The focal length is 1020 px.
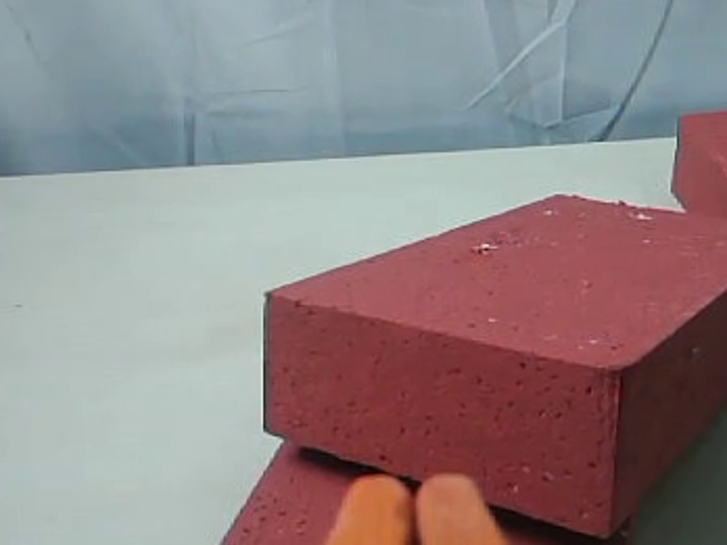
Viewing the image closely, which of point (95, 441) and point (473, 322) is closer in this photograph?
point (473, 322)

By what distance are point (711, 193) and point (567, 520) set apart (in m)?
0.317

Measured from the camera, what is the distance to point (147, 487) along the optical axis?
1.364ft

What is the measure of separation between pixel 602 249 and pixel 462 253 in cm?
5.8

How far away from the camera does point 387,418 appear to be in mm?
318

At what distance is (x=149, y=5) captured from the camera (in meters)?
0.700

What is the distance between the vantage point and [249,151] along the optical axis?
74.8 centimetres

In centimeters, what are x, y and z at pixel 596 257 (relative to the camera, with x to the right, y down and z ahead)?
(8.9, -0.6, 39.1)

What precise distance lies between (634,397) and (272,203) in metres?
0.395

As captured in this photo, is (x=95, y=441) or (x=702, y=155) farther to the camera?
(x=702, y=155)

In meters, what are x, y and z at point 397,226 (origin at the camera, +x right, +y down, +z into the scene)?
(0.021, -0.027, 0.612)

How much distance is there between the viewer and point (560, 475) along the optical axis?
291mm

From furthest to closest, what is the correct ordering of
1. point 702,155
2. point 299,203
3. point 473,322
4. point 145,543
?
point 299,203
point 702,155
point 145,543
point 473,322

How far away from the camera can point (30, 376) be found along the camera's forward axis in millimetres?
491

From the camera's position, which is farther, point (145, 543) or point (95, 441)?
point (95, 441)

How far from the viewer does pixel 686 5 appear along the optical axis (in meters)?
0.693

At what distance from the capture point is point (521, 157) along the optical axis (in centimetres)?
69.6

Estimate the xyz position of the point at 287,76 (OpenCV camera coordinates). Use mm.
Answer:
(-53, -137, 721)

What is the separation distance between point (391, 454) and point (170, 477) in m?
0.137

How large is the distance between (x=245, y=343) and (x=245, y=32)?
0.282 meters

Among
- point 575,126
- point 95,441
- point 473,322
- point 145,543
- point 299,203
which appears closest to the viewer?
point 473,322

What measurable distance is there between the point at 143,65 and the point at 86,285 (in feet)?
0.699

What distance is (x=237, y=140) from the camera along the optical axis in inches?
29.32
